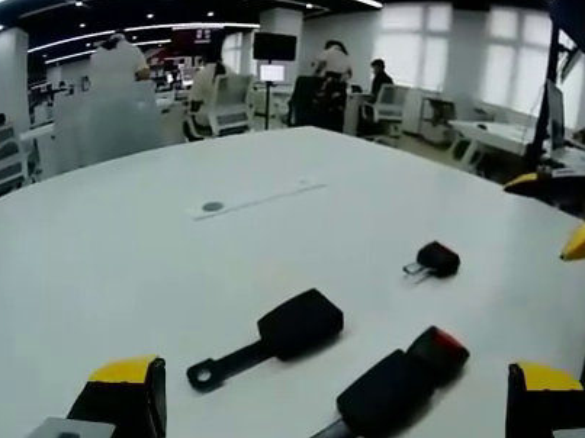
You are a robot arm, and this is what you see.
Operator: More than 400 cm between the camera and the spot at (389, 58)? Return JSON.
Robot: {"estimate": true}
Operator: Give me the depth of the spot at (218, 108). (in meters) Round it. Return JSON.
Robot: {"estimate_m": 2.88}
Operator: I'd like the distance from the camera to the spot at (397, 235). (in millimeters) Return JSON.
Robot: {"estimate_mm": 475}
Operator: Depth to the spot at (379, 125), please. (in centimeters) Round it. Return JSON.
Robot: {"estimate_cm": 404}
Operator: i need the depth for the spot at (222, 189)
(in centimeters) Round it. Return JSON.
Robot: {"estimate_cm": 65}
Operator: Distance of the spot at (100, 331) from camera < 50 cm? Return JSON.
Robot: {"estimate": true}
